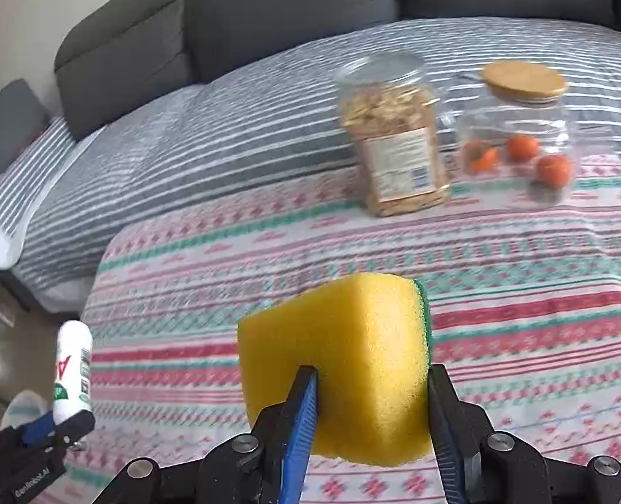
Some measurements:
* **distance between the sofa at 276,147 and pixel 455,332:** 33.5 cm
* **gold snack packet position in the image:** no gold snack packet visible
* **sponge pixel:** 339,357
* **the nut jar at 394,142 depth:** 30.0 cm
